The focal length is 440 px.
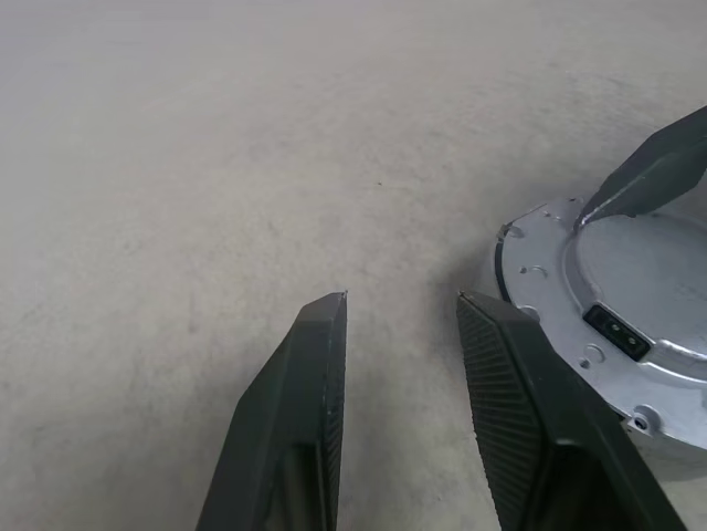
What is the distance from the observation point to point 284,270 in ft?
0.464

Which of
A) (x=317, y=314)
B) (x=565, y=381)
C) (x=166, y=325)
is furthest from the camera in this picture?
(x=166, y=325)

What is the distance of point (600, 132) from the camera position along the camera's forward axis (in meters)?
0.198

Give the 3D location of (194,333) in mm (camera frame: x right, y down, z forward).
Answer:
(-45, 18, 124)

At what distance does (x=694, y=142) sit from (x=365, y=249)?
9.7cm

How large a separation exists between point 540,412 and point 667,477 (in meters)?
0.074

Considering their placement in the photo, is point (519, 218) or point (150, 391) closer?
point (150, 391)

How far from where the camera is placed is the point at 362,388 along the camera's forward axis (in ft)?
0.346

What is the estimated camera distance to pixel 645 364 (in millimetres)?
114

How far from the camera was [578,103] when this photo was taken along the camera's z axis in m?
0.215

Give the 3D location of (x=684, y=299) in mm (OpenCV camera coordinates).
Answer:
(93, 8, 121)

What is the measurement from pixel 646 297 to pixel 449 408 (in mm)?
71

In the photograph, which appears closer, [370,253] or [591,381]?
[591,381]

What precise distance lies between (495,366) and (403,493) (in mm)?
34

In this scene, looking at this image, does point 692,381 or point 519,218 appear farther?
point 519,218

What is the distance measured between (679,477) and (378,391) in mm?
76

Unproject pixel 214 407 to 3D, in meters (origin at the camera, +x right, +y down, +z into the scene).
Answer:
(-0.033, 0.034, 0.106)

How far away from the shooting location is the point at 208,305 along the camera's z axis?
5.16 inches

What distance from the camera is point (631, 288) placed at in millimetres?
123

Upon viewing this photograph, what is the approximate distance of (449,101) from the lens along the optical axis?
211mm

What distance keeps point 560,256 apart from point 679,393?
0.159ft

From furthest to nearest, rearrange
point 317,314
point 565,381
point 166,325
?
point 166,325 > point 317,314 > point 565,381

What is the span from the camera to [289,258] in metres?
0.145
